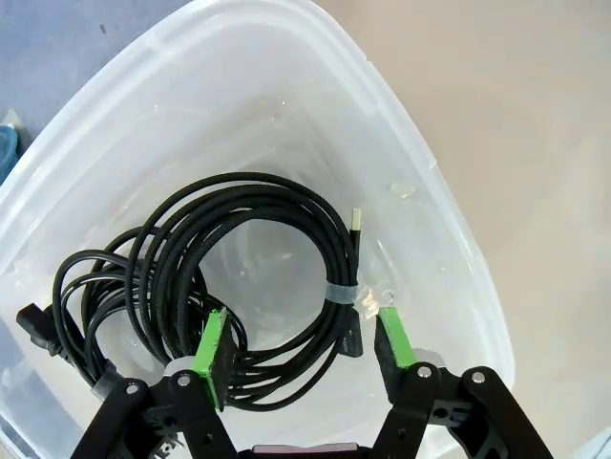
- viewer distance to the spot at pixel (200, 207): 17.2 cm.
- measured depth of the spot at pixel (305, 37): 9.5 cm.
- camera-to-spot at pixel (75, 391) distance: 24.2 cm.
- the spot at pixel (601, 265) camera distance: 22.5 cm.
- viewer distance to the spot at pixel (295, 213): 18.1 cm.
